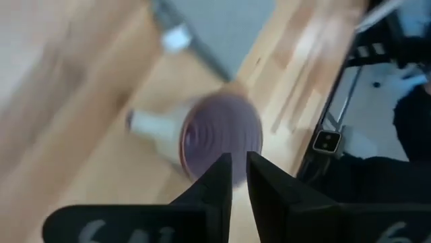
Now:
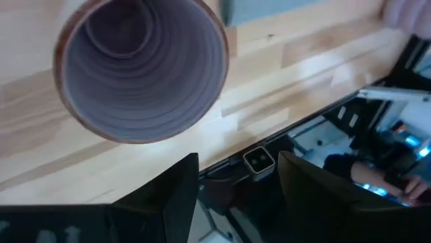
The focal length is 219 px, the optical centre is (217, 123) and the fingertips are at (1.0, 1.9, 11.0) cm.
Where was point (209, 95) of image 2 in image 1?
[256, 126]
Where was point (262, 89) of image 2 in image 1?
[284, 93]
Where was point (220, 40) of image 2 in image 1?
[239, 97]
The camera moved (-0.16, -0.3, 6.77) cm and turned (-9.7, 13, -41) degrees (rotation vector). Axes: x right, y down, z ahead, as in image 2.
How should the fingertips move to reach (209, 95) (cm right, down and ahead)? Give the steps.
Match in image 1: (256, 126)
Lens distortion: small
Without the rotation = (256, 126) rotated by (9.7, -13, 41) degrees = (211, 100)
Disparity in y = 100 − 95 = 5 px, too small to triangulate
Depth ≈ 13.9 cm
Right of the camera = (x − centre x) × depth / focal length = (209 − 217) × 13.9 / 219 = -0.5 cm
Down from the camera = (y − centre y) × depth / focal length = (95 − 123) × 13.9 / 219 = -1.8 cm
Offset = (right, down, depth) − fingertips = (-0.5, -1.8, 13.9) − (1.0, 1.9, 11.0) = (-1.5, -3.7, 2.9) cm
Is that point where the fingertips would close? no
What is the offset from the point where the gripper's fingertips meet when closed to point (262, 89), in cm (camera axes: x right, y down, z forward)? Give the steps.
Match in image 1: (284, 93)
Lens distortion: small
Without the rotation = (284, 93) rotated by (9.7, -13, 41) degrees = (253, 93)
Disparity in x = 253 − 262 = -9 px, too small to triangulate
Depth ≈ 31.9 cm
Right of the camera = (x − centre x) × depth / focal length = (262 − 217) × 31.9 / 219 = 6.6 cm
Down from the camera = (y − centre y) × depth / focal length = (89 − 123) × 31.9 / 219 = -5.0 cm
Offset = (right, down, depth) − fingertips = (6.6, -5.0, 31.9) − (1.0, 1.9, 11.0) = (5.6, -6.9, 20.9) cm
Is that point where the fingertips would close? no
